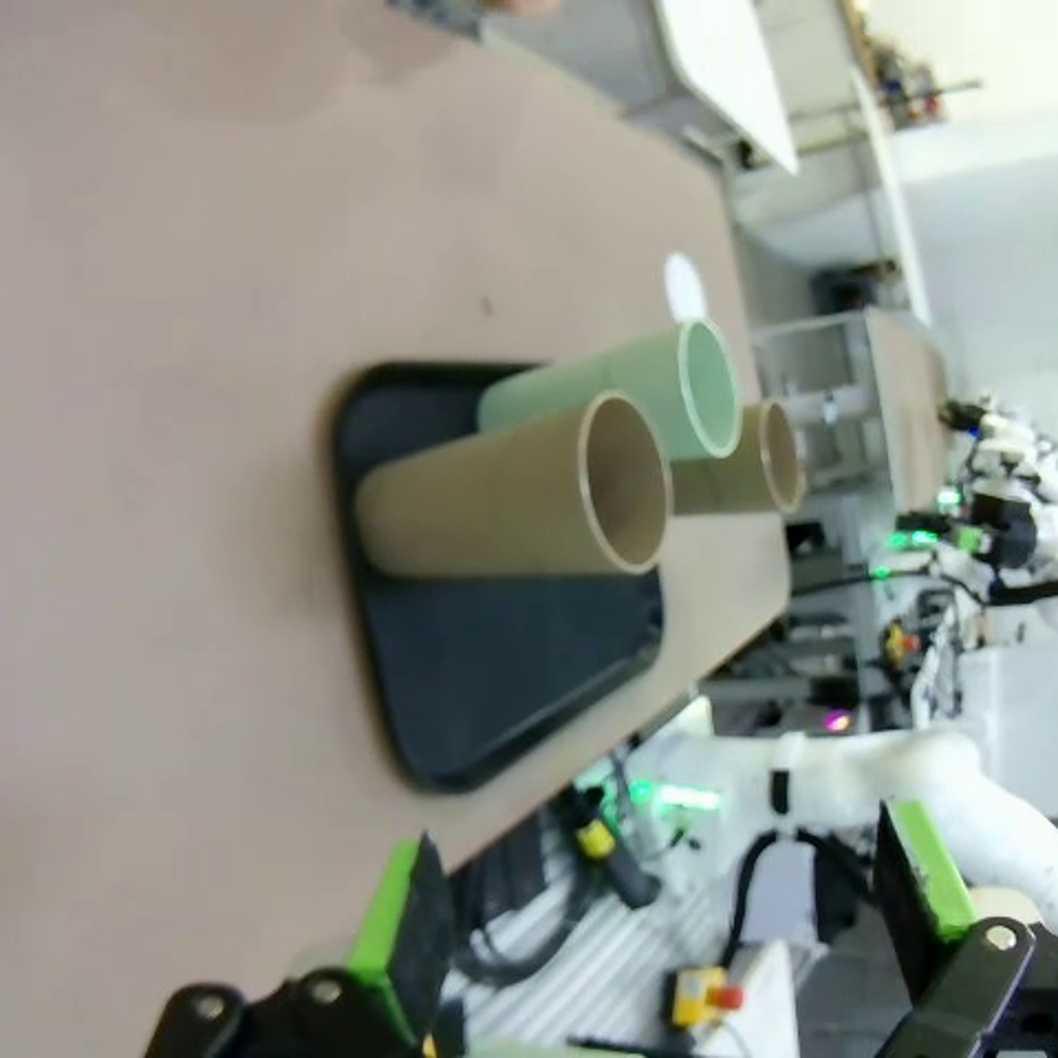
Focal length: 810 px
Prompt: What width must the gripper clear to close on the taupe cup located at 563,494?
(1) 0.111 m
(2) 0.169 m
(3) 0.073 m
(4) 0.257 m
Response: 3

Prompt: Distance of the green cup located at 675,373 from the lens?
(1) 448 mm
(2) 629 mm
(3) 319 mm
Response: 1

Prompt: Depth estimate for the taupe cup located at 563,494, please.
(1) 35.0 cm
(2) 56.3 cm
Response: 1

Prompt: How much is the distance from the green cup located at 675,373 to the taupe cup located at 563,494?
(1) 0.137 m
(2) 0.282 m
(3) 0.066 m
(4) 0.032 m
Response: 1

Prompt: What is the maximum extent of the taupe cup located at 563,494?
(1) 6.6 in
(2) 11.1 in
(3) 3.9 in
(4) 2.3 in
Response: 1

